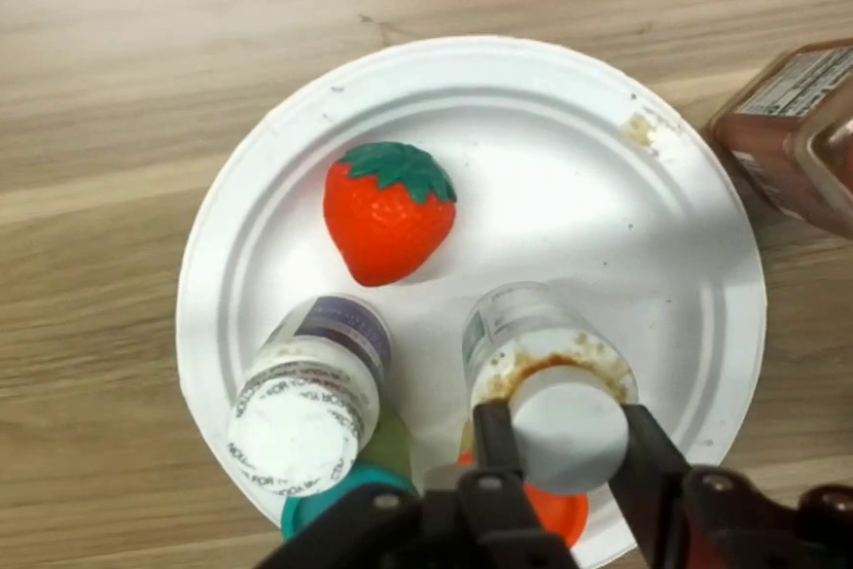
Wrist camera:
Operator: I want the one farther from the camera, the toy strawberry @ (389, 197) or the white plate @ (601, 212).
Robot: the white plate
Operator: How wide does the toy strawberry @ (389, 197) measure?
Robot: 43 mm
